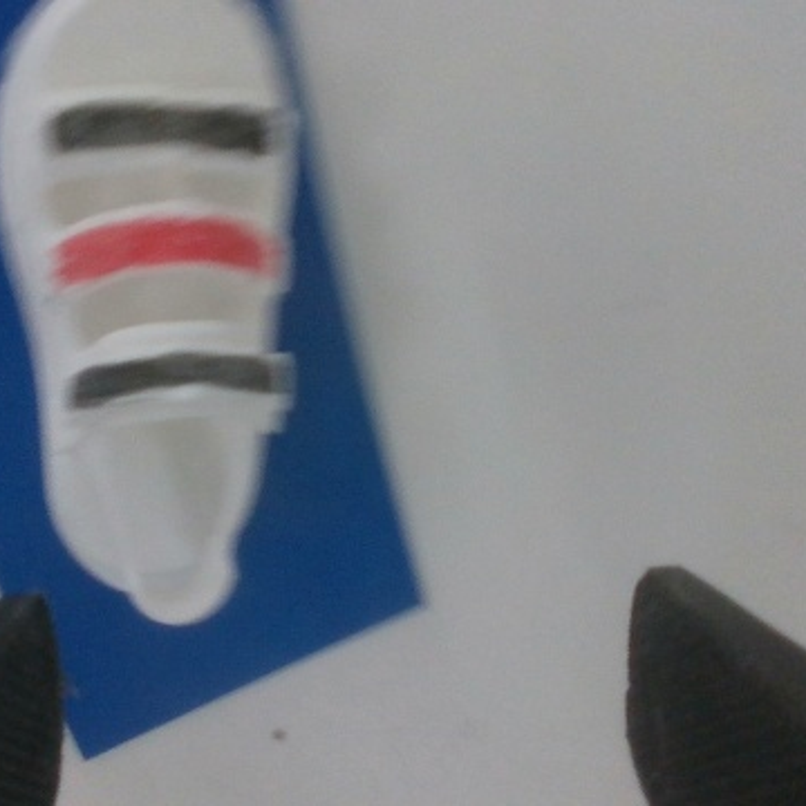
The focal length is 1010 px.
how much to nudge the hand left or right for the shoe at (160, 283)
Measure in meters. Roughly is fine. left: 0.04 meters
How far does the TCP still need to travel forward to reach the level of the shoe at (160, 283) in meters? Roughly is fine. about 0.09 meters
